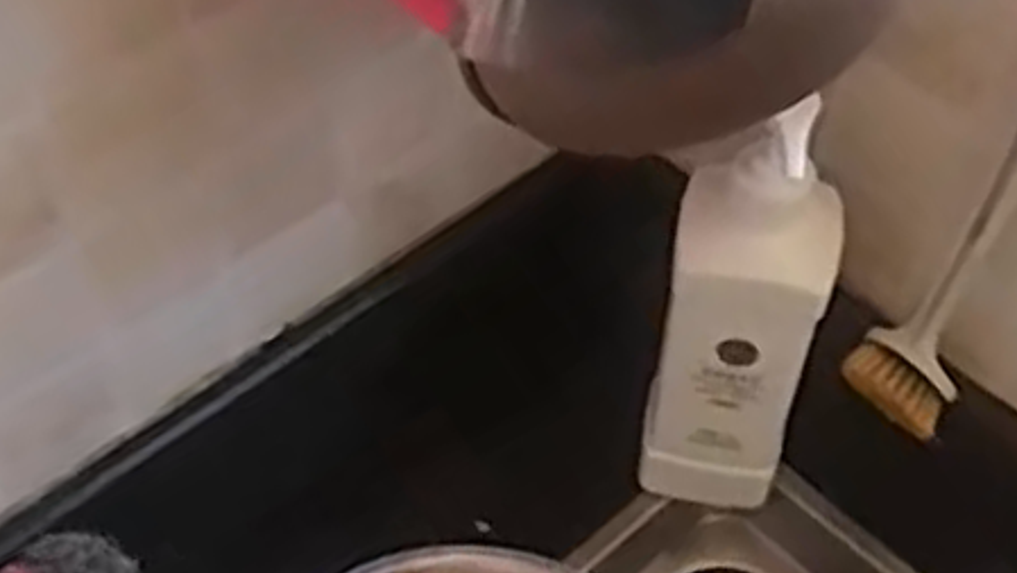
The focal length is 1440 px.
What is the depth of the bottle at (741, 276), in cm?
75.9
